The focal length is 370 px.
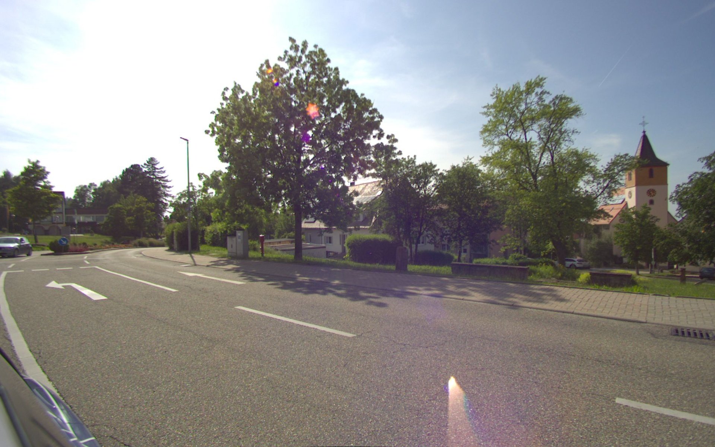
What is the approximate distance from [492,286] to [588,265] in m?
61.8

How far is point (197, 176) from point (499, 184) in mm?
24733

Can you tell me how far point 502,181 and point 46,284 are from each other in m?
32.5

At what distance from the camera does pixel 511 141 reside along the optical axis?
3164 cm

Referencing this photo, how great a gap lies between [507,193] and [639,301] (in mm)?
32308

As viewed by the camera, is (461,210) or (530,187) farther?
(530,187)

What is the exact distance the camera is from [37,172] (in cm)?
4455

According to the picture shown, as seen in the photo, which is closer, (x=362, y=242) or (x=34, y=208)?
(x=362, y=242)

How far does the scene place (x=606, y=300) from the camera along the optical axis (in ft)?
23.2

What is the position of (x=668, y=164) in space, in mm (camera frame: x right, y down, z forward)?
(57747, -10326, 67823)

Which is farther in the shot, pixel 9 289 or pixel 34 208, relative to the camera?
pixel 34 208

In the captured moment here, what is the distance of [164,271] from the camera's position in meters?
14.4

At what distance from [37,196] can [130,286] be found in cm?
4676

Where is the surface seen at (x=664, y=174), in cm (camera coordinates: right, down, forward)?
(5736, -843, 6825)

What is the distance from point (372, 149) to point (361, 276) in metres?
10.3

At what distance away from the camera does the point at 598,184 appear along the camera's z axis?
32709 mm

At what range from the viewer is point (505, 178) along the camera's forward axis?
34791 mm

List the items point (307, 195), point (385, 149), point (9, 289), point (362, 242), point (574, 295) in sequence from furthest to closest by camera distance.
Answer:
point (362, 242) > point (385, 149) > point (307, 195) > point (9, 289) > point (574, 295)

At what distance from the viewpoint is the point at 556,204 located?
2826 centimetres

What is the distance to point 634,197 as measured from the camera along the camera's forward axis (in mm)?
69876

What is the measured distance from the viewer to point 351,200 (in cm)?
1784

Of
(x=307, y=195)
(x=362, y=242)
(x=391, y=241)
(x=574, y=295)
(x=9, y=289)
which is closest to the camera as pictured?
(x=574, y=295)

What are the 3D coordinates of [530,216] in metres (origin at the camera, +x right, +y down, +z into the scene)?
(13.77, -0.43, 28.74)
